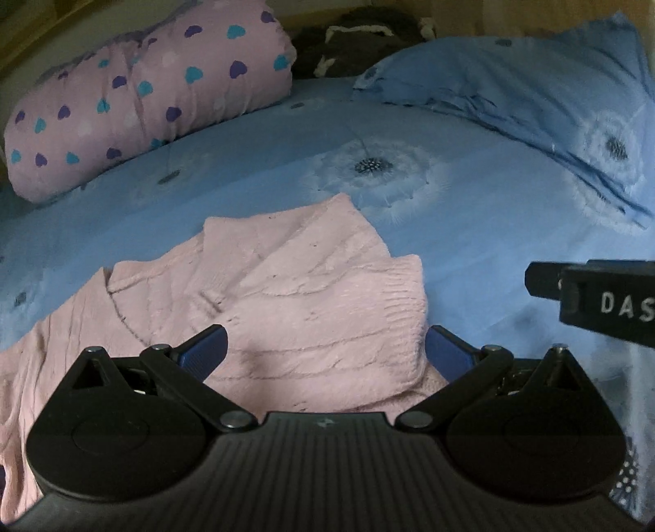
- What's the depth to the point at x=376, y=330? (in centimetres) A rough figure will do.
= 17
- The blue dandelion-print bedsheet at pixel x=471, y=254 or the blue dandelion-print pillow at pixel x=532, y=102: which one is farther away from the camera?
= blue dandelion-print pillow
- For this image, is the point at x=560, y=331 less than 8 centimetres away from the camera?
= no
